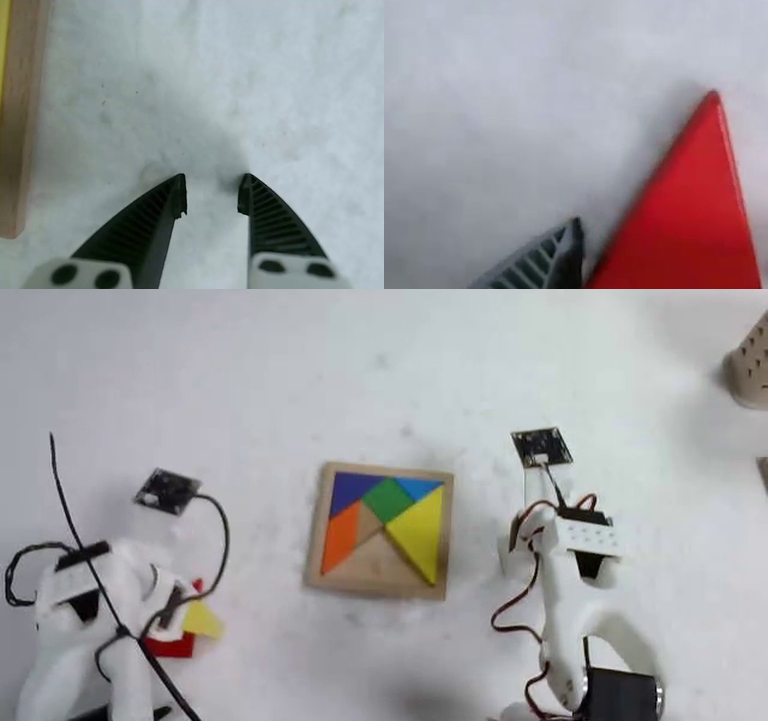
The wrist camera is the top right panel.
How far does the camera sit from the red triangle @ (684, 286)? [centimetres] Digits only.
11.6
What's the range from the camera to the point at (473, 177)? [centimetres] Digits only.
11.9
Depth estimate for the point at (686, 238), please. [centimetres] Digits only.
11.2
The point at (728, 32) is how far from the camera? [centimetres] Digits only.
10.1
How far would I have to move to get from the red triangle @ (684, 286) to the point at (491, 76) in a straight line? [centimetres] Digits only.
6.3
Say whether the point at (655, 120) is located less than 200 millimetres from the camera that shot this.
Yep
